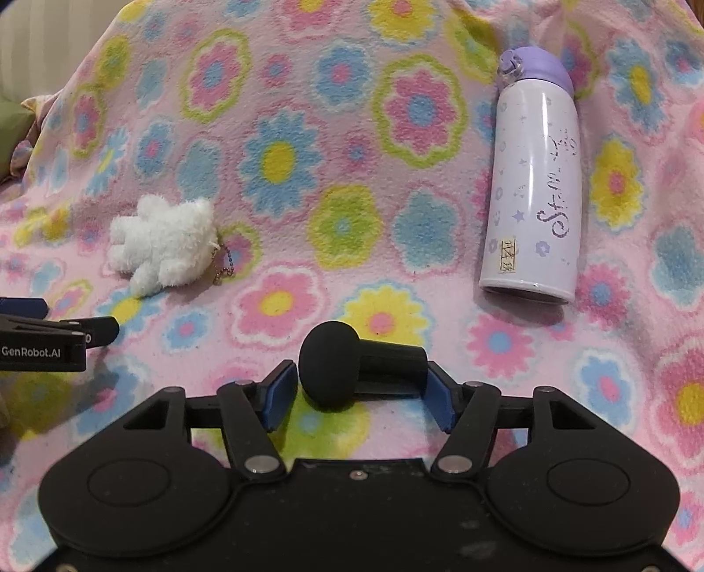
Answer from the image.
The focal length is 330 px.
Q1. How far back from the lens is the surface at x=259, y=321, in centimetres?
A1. Somewhere near 18.7 centimetres.

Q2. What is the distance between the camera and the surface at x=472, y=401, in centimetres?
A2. Looks like 8.3 centimetres.

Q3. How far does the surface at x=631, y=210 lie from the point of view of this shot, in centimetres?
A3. Approximately 16.2 centimetres.

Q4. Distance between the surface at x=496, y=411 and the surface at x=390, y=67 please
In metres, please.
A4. It's about 0.219 metres.

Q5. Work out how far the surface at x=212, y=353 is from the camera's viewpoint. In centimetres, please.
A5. Looks like 16.6 centimetres.

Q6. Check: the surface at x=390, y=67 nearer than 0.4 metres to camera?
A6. Yes.

